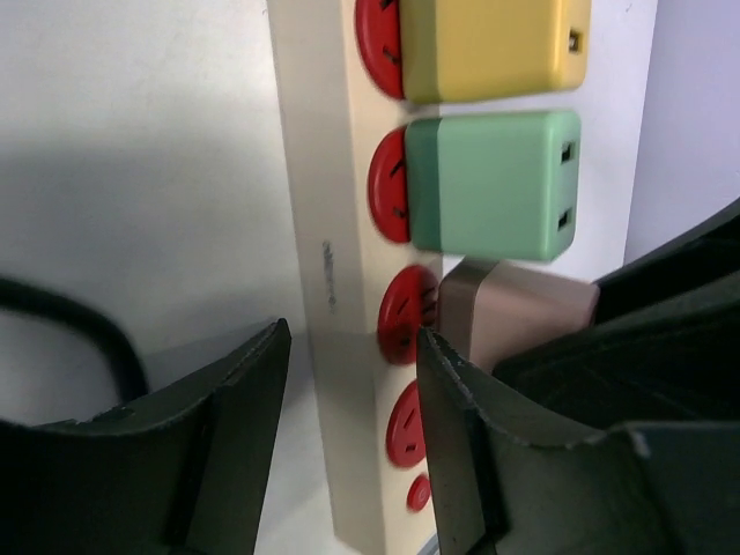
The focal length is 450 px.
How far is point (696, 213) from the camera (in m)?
0.571
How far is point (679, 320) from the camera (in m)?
0.103
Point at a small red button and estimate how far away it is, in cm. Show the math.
Position in the image: (420, 491)
Endpoints: (419, 476), (419, 511)
Span in the image = 511 − 476 = 35 px
Real span ≈ 1.5 cm
Distance = focal length × real span ÷ span in the image = 450 × 1.5 ÷ 35 = 19.3 cm
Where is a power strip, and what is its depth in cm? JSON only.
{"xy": [338, 116], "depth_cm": 12.3}
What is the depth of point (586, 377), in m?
0.120
